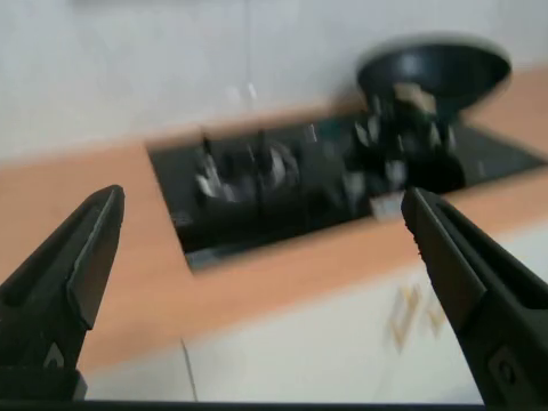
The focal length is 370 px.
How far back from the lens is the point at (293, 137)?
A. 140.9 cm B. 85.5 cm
B

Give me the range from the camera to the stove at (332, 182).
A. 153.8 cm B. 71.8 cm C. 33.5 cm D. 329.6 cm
B

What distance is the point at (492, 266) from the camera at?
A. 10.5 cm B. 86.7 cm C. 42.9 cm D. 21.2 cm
A

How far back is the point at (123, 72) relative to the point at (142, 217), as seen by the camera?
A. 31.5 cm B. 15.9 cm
B

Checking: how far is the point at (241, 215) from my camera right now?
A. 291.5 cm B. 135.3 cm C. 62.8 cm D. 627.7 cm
C

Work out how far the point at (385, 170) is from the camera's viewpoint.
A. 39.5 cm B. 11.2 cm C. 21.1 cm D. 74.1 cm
D

